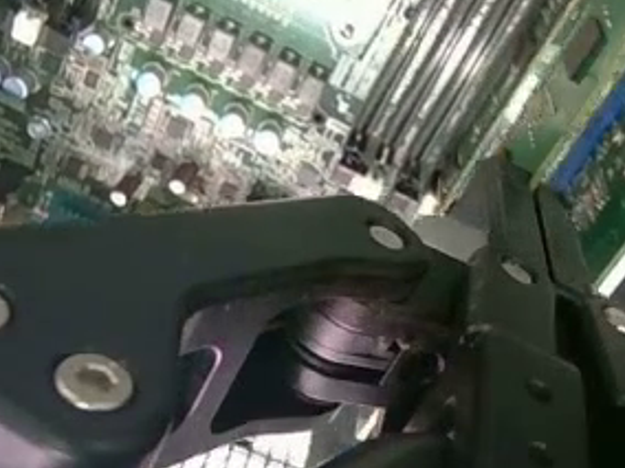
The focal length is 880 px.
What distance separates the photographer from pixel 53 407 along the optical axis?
7.4 centimetres

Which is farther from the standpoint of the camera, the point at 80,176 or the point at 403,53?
the point at 80,176

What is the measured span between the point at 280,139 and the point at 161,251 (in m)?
0.20

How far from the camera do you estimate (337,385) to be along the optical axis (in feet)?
0.38

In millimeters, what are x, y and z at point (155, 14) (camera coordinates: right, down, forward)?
(-47, -67, 280)

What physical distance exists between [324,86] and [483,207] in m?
0.14

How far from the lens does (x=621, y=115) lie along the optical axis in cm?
26.2

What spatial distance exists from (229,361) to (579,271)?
0.07 metres

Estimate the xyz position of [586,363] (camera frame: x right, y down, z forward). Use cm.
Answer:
(3.9, 1.9, 12.1)

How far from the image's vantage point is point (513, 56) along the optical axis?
0.26 meters

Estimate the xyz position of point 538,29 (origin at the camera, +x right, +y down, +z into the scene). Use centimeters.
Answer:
(6.7, -6.1, 25.4)

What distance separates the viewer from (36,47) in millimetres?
300

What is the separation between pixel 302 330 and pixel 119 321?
0.04 metres

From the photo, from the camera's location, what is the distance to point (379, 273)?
0.12 meters

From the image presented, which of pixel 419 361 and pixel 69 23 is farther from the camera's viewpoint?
pixel 69 23

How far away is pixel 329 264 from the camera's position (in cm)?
11.0

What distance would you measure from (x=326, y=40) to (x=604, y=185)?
99 millimetres

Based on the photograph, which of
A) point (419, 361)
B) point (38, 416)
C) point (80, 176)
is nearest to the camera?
point (38, 416)

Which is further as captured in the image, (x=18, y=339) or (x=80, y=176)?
(x=80, y=176)

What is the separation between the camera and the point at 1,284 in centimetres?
8.3

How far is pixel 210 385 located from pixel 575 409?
41 mm

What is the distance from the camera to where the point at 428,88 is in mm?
282

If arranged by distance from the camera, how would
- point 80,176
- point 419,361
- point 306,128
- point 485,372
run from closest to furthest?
point 485,372 → point 419,361 → point 306,128 → point 80,176
